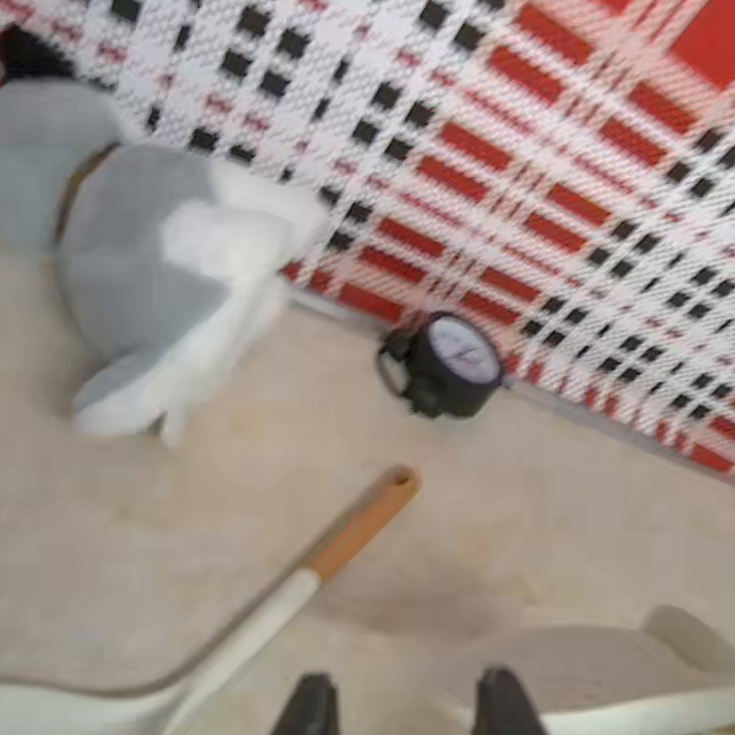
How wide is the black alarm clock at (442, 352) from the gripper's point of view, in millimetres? 96
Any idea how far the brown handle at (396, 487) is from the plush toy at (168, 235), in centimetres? 22
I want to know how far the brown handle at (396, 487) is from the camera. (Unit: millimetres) 475
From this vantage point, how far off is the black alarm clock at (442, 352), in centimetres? 58
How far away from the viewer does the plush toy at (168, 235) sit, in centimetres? 37
